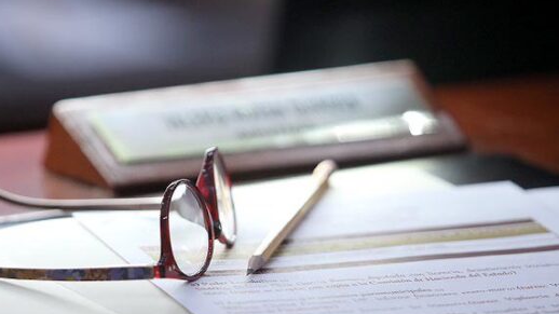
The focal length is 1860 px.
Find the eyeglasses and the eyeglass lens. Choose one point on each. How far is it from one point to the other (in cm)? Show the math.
Eyeglasses: pixel (175, 206), depth: about 90.8 cm
Eyeglass lens: pixel (188, 230), depth: about 86.5 cm
Gap in the image plane: about 1.3 cm
Depth gap = 90.8 - 86.5 = 4.3 cm
Distance = sqrt(gap in the image plane^2 + depth gap^2) = sqrt(1.3^2 + 4.3^2) = 4.5 cm
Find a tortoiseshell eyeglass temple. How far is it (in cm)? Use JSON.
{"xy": [18, 273], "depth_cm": 81.0}
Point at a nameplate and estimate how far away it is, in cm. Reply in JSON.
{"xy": [250, 125], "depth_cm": 104.2}
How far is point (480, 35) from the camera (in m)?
1.30
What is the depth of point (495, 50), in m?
1.31
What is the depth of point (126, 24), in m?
1.17
